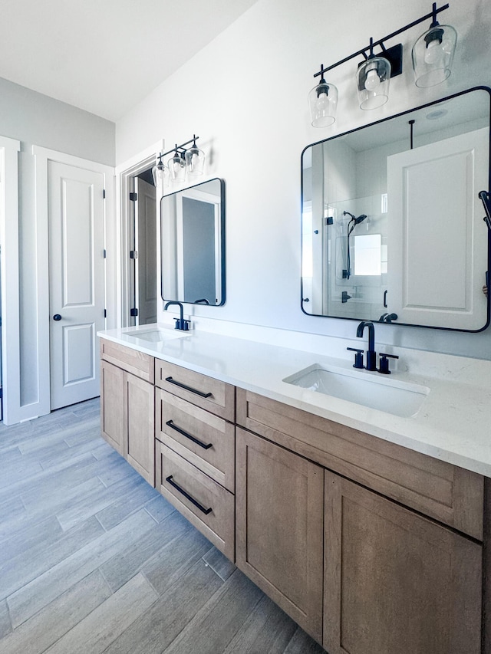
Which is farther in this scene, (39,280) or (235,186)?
(39,280)

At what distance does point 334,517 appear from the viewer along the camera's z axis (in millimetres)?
921

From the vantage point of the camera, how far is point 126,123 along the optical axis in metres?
3.01

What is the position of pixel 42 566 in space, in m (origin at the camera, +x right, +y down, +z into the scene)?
(-0.90, 1.06, 1.39)

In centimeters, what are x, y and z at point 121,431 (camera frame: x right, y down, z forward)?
(-79, 66, 199)

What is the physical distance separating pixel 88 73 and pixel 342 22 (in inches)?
79.4

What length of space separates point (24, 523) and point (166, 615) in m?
0.96

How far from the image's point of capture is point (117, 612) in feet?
3.90

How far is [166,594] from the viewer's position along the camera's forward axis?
4.14 feet

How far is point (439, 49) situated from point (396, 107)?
0.21 metres

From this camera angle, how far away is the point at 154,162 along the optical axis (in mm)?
2748

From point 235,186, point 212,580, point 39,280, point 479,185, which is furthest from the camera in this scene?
point 39,280

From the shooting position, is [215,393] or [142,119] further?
[142,119]

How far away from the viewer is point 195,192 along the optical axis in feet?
7.32

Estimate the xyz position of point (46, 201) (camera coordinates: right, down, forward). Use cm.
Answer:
(-177, -112, 277)

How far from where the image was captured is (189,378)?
1.43 metres

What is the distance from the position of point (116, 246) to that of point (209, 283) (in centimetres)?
164

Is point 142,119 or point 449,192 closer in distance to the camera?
point 449,192

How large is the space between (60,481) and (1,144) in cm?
263

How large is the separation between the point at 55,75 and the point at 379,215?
279cm

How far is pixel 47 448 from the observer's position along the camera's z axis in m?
2.35

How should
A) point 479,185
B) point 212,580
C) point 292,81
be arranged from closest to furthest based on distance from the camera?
point 479,185 < point 212,580 < point 292,81

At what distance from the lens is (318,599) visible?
984 mm
